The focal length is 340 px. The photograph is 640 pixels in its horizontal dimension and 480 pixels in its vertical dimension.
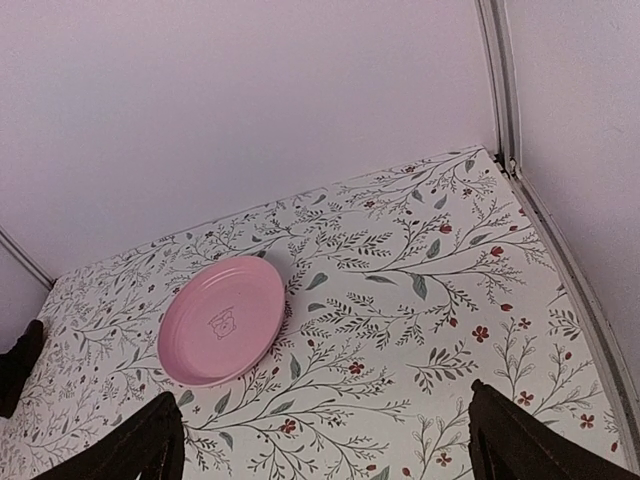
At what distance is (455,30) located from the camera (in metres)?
0.375

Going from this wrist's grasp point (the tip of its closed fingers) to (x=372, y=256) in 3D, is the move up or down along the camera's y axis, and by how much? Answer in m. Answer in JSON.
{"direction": "up", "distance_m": 0.030}

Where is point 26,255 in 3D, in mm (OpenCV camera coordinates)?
(-855, 50, 732)

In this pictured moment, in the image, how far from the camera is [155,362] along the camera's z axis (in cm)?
42.6

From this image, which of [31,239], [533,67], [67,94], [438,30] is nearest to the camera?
[533,67]

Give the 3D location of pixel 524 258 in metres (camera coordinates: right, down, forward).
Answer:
(0.224, 0.022, 0.330)

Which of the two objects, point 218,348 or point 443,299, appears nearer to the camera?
point 443,299

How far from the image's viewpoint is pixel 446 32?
378mm

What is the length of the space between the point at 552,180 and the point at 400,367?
304mm

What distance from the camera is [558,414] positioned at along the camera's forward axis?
21.1 centimetres

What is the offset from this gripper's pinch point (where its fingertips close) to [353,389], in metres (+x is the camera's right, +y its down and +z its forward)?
(0.030, 0.094, 0.215)

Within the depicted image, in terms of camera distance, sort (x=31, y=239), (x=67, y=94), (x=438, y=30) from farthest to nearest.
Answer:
(x=31, y=239)
(x=67, y=94)
(x=438, y=30)

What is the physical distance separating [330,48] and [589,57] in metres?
0.317

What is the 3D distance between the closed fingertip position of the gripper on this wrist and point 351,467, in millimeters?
219

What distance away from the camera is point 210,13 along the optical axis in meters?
0.373

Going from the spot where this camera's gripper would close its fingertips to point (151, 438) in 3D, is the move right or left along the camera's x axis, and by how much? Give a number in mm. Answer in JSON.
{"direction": "left", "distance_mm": 48}

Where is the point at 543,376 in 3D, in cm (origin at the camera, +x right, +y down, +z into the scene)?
(19.6, 12.2, 24.0)

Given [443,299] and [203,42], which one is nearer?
[443,299]

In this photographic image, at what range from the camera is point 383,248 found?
421 millimetres

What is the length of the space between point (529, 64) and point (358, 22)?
8.79 inches

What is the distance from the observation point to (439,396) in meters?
0.271

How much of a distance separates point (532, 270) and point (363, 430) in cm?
23.7

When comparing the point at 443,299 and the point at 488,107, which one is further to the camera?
the point at 488,107

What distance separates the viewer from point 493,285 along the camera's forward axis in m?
0.326

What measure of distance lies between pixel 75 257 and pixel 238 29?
717mm

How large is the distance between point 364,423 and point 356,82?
42.0 centimetres

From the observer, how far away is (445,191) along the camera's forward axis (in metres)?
0.449
